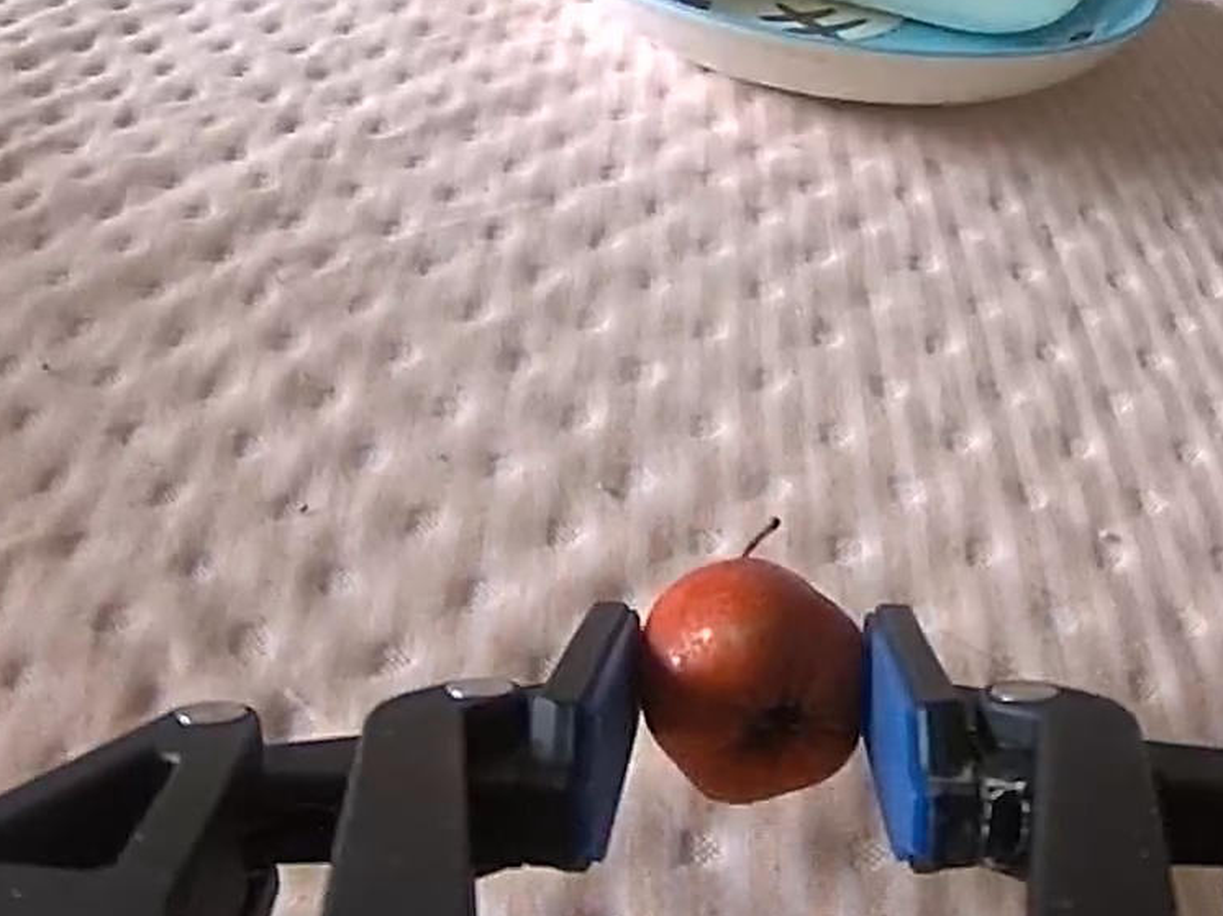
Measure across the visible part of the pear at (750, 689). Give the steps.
Physical size: about 3.2 cm
Edges: (750, 548), (750, 805)
Apparent size = 805 - 548 = 257 px
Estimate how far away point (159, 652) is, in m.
0.181
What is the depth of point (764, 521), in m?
0.220
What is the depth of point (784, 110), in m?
0.341
